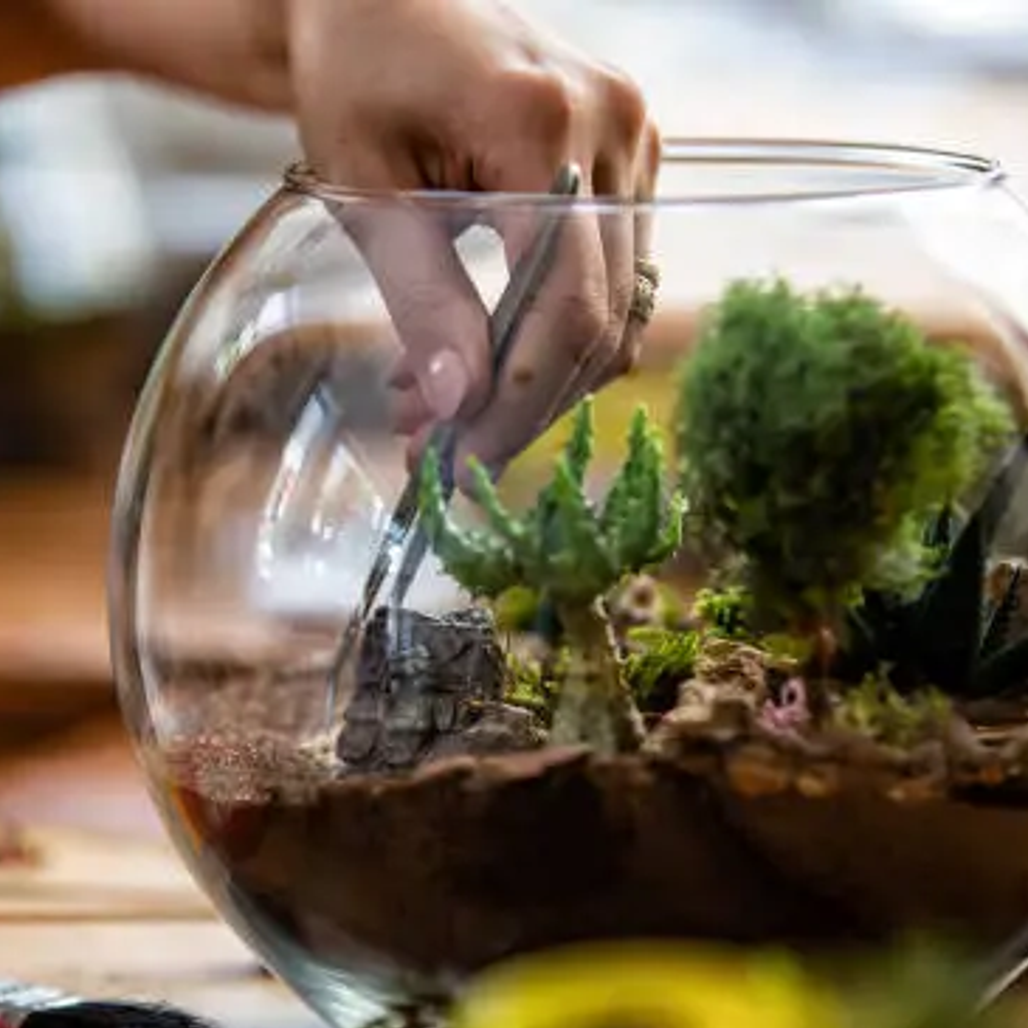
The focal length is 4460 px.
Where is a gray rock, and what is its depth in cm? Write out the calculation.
Position in the image: (426, 691)
Opposite edges: (336, 747), (499, 646)
Apparent size = sqrt((499 - 336)^2 + (747 - 646)^2) = 192 px
Physical size: about 4.4 cm
Distance from the camera = focal length * physical size / apparent size = 4460 * 4.4 / 192 = 102.2 cm
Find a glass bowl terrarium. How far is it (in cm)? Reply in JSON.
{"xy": [654, 590], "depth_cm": 105.3}
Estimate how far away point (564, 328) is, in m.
1.054
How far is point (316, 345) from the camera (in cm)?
107.5
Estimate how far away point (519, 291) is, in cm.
104.7
